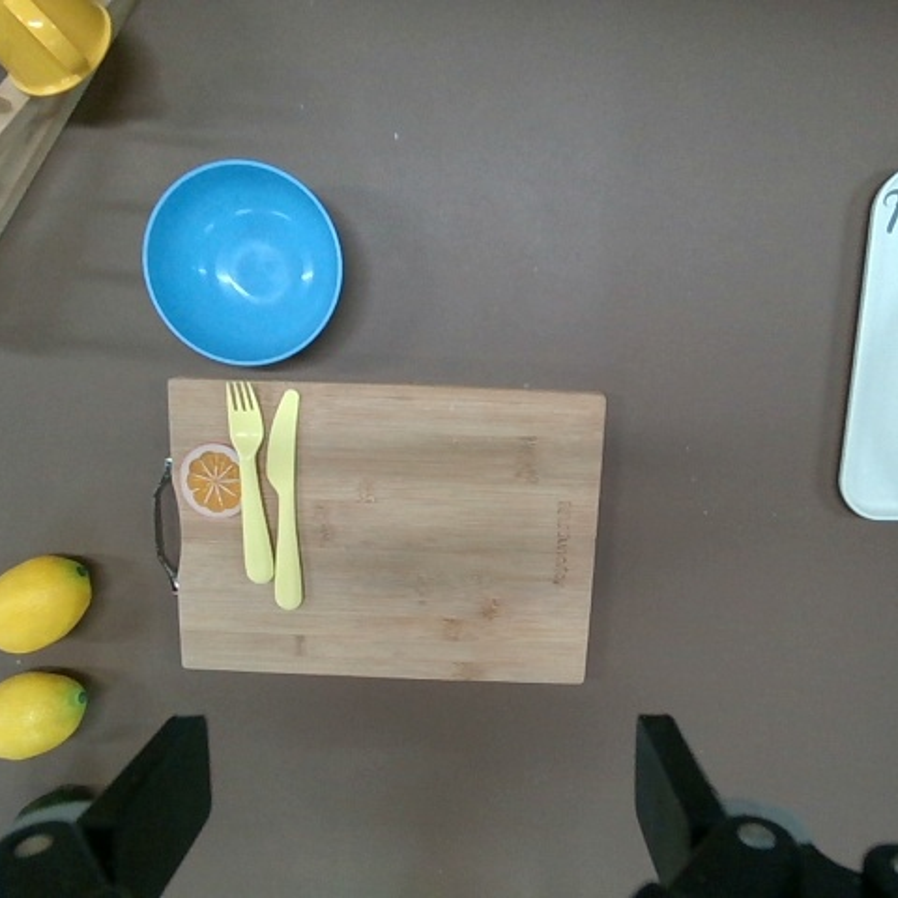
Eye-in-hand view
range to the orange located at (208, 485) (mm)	554
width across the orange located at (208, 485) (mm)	45
